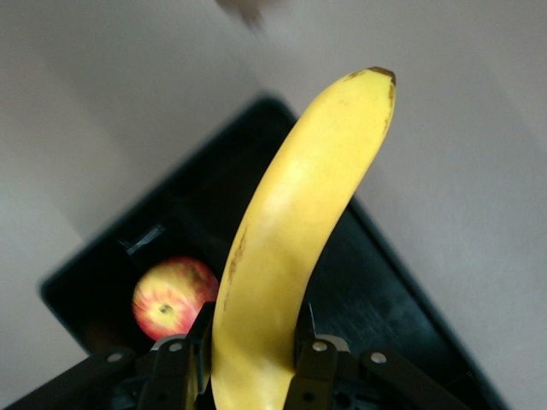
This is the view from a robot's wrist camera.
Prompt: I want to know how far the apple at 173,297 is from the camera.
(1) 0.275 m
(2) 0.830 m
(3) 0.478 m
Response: 1

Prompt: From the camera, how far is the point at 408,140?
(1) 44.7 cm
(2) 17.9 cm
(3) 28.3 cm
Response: 3

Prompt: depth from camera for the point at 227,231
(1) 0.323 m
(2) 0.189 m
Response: 1

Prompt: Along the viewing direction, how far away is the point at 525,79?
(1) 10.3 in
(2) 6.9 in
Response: 1

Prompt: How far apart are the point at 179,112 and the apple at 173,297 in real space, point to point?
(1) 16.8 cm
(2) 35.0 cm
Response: 1

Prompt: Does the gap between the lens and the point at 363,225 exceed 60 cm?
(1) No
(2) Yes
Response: 1

